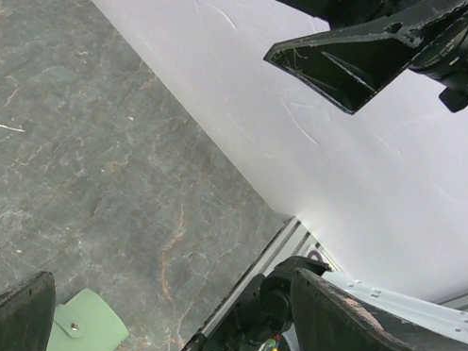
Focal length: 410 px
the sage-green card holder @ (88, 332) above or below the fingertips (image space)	below
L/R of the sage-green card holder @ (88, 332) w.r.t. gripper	left
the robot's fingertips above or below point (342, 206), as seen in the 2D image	below
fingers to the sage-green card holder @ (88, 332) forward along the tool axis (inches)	4.7
